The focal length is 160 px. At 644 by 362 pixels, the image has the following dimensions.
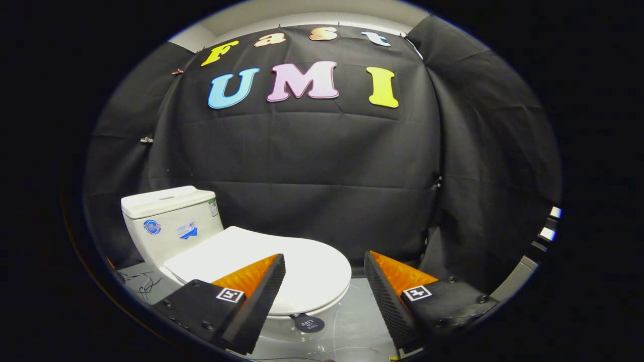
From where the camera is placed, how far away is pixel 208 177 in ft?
2.373

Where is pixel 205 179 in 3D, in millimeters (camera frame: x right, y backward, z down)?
(-655, -723, -53)

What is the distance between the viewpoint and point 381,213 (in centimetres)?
79.9

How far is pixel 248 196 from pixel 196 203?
387mm

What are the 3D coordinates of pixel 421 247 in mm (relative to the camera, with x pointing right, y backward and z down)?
(600, -850, 433)

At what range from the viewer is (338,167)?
76.0cm

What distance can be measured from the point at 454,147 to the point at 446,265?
2.322 ft

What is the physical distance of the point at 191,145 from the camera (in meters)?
0.691

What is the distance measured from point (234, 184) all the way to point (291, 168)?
12.27 inches

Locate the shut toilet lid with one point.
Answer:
(302, 261)

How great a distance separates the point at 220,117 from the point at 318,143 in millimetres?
583

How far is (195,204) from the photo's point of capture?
1.190ft

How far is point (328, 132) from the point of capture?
73.5 centimetres

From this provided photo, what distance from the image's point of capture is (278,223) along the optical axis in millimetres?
778

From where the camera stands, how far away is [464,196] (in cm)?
57.6

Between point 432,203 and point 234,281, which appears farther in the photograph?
point 432,203

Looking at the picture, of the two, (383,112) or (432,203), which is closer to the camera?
(383,112)
